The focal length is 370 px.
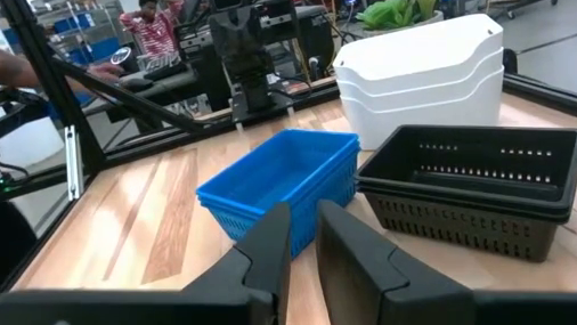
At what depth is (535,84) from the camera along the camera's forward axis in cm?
51.6

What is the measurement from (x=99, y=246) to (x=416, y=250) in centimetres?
38.8

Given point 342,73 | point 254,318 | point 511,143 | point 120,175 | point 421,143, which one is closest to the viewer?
point 254,318

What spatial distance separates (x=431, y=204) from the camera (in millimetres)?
302

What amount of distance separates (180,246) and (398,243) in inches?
9.54

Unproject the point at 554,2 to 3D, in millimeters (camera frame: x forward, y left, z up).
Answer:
(3400, -2410, 1451)

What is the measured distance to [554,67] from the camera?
2.401 meters

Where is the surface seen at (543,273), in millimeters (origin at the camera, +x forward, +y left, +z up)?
(273, -182, -79)

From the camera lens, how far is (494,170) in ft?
1.195

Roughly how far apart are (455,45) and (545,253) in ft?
1.095

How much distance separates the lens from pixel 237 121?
72.5cm

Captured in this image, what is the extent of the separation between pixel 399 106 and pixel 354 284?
0.445 meters

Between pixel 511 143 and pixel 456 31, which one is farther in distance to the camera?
pixel 456 31

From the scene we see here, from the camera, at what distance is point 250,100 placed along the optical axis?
73.0 centimetres

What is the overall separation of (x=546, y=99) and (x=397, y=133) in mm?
233

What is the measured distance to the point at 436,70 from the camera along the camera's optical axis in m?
0.443

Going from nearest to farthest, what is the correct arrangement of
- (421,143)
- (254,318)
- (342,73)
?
(254,318) → (421,143) → (342,73)

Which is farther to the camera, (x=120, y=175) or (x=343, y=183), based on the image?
(x=120, y=175)

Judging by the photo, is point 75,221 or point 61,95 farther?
point 61,95

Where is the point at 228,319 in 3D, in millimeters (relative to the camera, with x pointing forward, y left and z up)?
(35, 6, -15)

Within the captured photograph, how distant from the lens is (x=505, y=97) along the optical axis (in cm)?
53.3

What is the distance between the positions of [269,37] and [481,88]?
30.9cm

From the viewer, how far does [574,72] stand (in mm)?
2289
